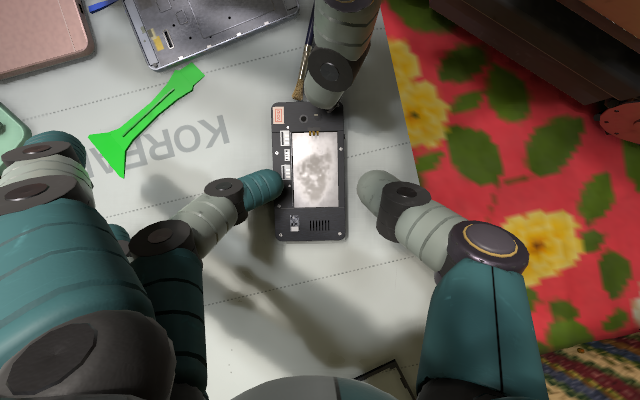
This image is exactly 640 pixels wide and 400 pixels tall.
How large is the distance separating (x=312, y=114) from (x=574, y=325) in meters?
0.651

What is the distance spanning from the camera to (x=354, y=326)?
23.0 centimetres

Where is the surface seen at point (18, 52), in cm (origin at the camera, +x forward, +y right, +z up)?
(20.9, -25.1, 12.3)

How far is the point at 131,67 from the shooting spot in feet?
0.713

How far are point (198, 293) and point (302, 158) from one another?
0.137 m

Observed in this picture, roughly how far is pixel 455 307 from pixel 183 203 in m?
0.220

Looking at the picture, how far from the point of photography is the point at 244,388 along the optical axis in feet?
0.774

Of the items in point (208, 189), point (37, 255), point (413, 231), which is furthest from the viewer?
point (208, 189)

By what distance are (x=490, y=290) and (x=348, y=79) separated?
13.2 centimetres

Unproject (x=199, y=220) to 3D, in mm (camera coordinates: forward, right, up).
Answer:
(142, -68, -12)

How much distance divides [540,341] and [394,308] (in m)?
0.479

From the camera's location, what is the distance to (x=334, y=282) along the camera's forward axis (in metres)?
0.228

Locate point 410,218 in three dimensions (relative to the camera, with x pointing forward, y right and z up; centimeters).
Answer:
(14.9, 5.4, -1.1)

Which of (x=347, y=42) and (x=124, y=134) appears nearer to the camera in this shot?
(x=347, y=42)

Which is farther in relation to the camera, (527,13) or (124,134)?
(527,13)

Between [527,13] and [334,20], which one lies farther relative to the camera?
[527,13]

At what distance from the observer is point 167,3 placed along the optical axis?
0.690 ft

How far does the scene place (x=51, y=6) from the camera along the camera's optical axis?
0.206 meters

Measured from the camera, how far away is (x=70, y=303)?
0.054 m

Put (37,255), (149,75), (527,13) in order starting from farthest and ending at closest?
(527,13), (149,75), (37,255)

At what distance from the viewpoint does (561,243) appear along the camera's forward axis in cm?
47.3

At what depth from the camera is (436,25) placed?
44.8 cm

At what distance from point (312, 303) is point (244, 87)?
20.1 cm
